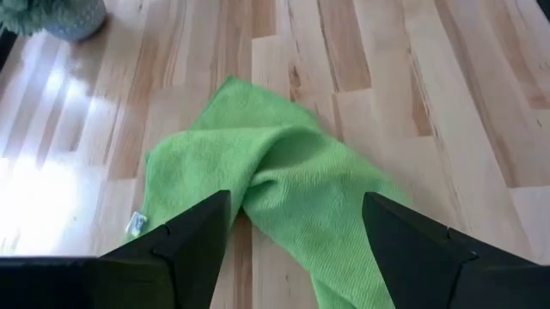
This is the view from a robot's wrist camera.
Give the along-axis distance from the fingertip plane to the green towel at <256, 150>. [cm] Just the number. -> 13.4
Which direction and how far sideways to align the fingertips with the green towel at <256, 150>? [cm] Just the number. Positive means right. -> -2.9
